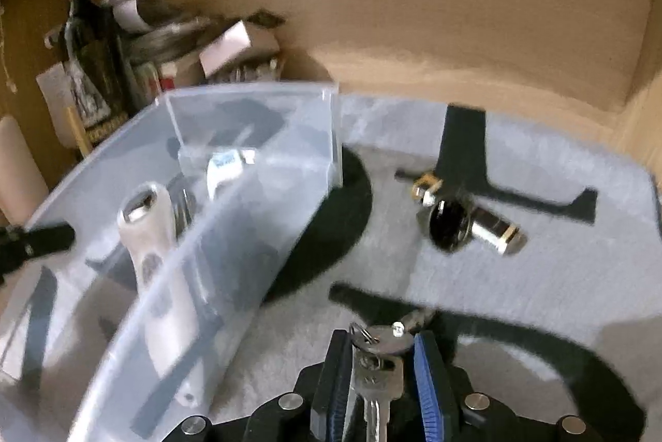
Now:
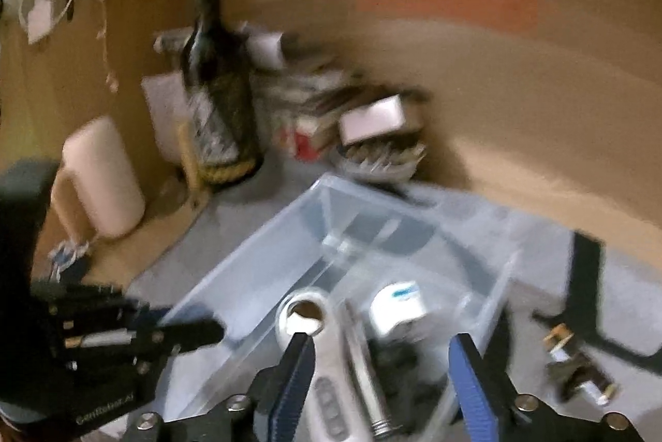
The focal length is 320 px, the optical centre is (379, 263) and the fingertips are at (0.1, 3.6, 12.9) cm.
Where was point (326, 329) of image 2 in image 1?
[152, 212]
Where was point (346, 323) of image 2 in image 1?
[180, 209]
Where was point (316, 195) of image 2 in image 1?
[161, 107]
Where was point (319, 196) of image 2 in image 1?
[165, 108]
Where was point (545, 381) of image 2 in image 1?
[417, 231]
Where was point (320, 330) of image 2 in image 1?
[147, 215]
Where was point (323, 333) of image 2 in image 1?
[150, 214]
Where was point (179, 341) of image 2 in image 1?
[31, 244]
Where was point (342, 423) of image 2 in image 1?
[164, 297]
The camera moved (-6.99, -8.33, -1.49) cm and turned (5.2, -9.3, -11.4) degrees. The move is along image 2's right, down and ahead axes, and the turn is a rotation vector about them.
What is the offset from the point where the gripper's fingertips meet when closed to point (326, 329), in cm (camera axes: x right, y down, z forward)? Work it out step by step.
Same point in image 1: (152, 212)
Lens distortion: too large to triangulate
Depth by eye: about 19.7 cm
Right of the camera = (x - centre x) * depth / focal length = (326 - 379) * 19.7 / 320 = -3.3 cm
Down from the camera = (y - centre y) * depth / focal length = (329 - 263) * 19.7 / 320 = 4.1 cm
Offset = (right, down, depth) - fingertips = (-3.3, 4.1, 19.7) - (0.1, 3.6, 12.9) = (-3.4, 0.5, 6.8) cm
Between the fingers? no
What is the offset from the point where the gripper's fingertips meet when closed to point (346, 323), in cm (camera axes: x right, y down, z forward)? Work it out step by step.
Same point in image 1: (180, 209)
Lens distortion: too large to triangulate
Depth by eye: about 21.8 cm
Right of the camera = (x - centre x) * depth / focal length = (346 - 379) * 21.8 / 320 = -2.2 cm
Down from the camera = (y - centre y) * depth / focal length = (323 - 263) * 21.8 / 320 = 4.1 cm
Offset = (right, down, depth) - fingertips = (-2.2, 4.1, 21.8) - (0.1, 3.6, 12.9) = (-2.3, 0.5, 8.9) cm
Between the fingers? no
